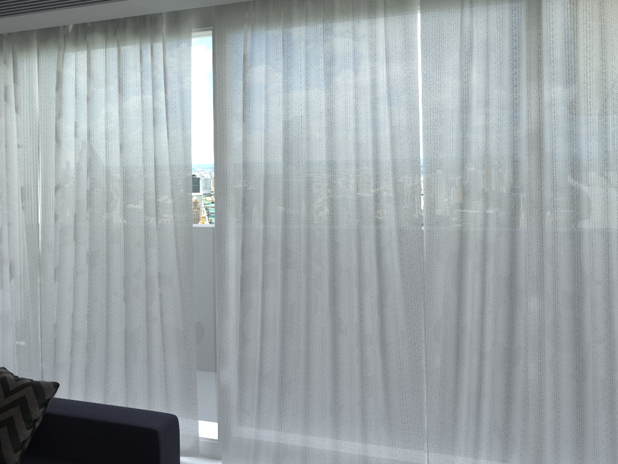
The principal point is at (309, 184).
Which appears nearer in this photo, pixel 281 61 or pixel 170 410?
pixel 281 61

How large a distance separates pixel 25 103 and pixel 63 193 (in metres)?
0.67

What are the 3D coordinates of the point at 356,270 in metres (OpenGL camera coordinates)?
(0.24, -0.44, -2.70)

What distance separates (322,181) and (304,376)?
3.34 feet

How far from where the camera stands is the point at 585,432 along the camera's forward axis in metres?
2.36

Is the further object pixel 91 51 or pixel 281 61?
pixel 91 51

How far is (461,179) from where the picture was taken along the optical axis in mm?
2482

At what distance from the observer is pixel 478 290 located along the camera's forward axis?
2519 millimetres

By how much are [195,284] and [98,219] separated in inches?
28.5

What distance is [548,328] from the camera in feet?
7.97

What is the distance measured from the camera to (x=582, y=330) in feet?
7.71

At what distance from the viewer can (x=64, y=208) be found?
10.8 ft

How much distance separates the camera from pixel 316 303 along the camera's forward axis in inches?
109

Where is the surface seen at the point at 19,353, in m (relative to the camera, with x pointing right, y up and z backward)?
(-1.85, -1.08, -3.42)

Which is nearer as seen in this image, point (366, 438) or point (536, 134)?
point (536, 134)

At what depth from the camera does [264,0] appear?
289 centimetres

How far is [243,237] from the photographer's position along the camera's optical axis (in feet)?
9.28

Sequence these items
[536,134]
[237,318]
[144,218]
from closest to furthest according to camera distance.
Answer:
1. [536,134]
2. [237,318]
3. [144,218]

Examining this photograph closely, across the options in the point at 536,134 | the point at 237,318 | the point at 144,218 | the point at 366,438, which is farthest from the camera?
the point at 144,218

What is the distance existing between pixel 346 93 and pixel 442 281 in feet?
3.46

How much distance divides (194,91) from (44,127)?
3.36 ft

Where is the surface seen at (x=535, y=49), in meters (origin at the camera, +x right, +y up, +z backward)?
(1.04, 0.61, -2.44)

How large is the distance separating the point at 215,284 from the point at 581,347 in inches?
75.6
